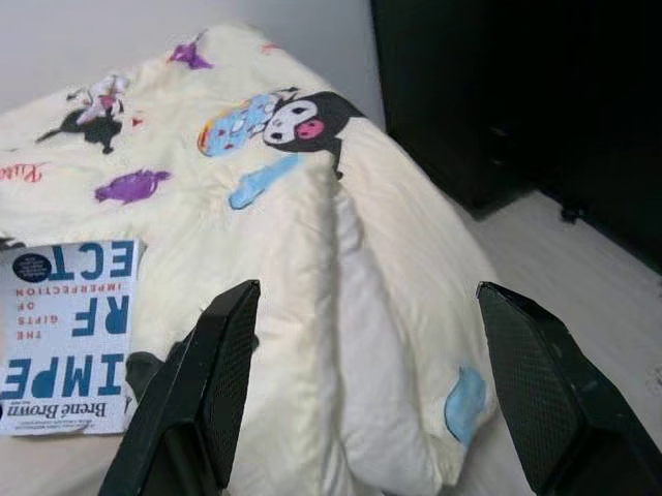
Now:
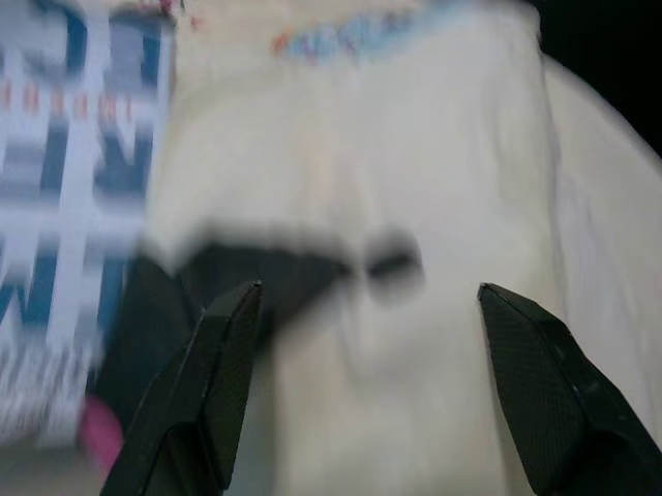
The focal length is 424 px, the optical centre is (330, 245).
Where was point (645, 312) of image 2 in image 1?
[416, 317]
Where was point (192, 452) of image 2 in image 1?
on the gripper
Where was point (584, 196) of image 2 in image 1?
[383, 261]
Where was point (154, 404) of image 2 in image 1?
on the gripper
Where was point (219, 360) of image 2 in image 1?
on the gripper
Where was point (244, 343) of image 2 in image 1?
on the gripper
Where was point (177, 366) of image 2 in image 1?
on the gripper
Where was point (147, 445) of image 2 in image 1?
on the gripper
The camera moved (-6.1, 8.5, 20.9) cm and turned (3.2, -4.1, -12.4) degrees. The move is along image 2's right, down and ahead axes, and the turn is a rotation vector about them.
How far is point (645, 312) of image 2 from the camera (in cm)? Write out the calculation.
Match in image 1: (416, 317)
Lens distortion: small
With the camera's turn undone = (416, 317) rotated by (-3.2, 4.1, 12.4) degrees = (428, 364)
Shift in x = 428 - 645 = -217 px
Pixels from centre = 428 - 330 = 98 px
Depth = (focal length * move right - pixels from centre * move ahead) / shift = (424 * (-6.1) - 98 * 20.9) / (-217) = (-2586.4 - 2048.2) / (-217) = -4634.6 / (-217) = 21.4 cm
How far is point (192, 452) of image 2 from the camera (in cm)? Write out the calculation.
Match in image 1: it moves with the camera, so can't triangulate
Depth ~ 6.9 cm
